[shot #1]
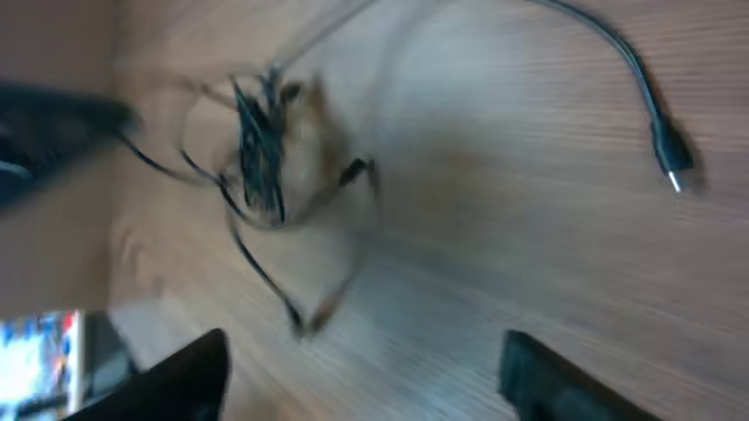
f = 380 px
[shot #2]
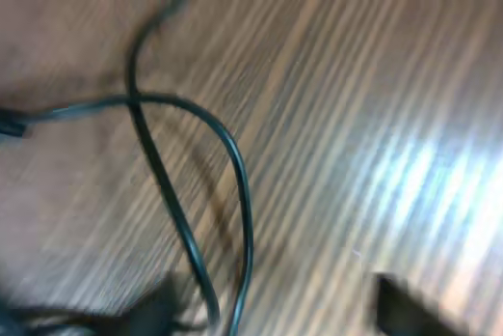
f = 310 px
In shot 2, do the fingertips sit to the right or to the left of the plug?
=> right
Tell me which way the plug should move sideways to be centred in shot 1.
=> left
